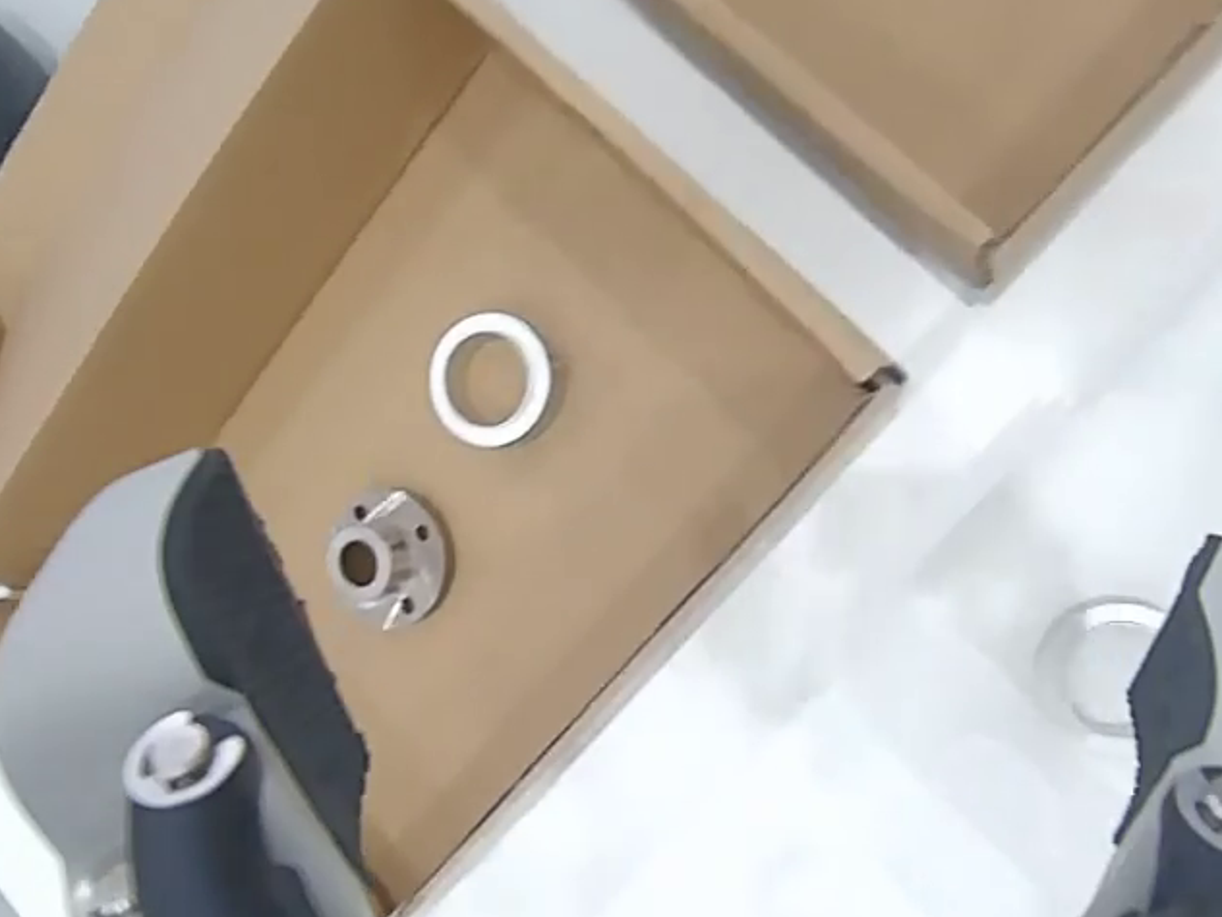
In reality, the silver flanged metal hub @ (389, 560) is 5 cm wide.
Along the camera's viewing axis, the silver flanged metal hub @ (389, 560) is 35 cm out.
